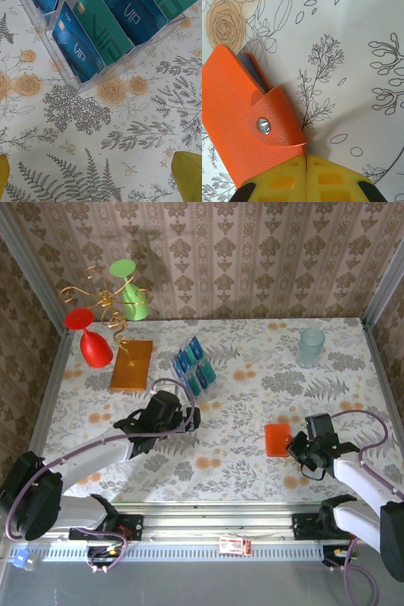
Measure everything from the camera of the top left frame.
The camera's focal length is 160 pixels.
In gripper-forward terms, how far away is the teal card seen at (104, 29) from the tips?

Approximately 4.6 inches.

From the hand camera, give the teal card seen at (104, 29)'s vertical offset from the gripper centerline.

2.5 inches up.

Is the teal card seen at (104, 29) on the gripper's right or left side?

Right.

